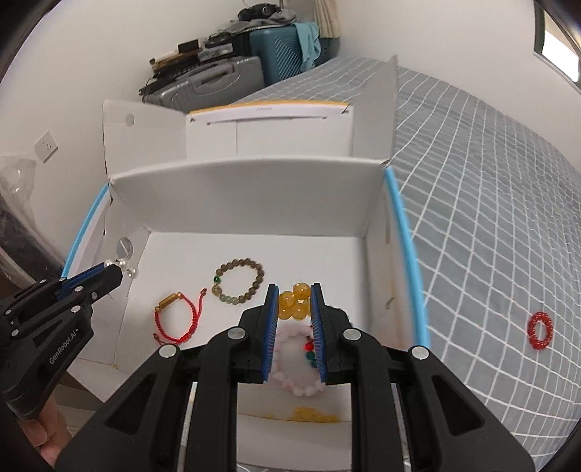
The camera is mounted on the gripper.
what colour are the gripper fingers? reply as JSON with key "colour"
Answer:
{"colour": "black"}
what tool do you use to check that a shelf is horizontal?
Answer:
a spirit level
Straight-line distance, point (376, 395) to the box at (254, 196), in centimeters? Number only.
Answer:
21.9
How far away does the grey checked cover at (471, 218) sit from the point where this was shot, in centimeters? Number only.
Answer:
30.3
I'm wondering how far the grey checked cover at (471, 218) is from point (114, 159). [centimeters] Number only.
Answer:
56.7
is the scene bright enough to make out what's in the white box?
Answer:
Yes, it's brightly lit and the things inside the box are easy to see.
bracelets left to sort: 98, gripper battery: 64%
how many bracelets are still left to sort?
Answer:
98 bracelets
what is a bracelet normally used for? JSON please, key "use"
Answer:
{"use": "worn around the wrist as jewellery"}
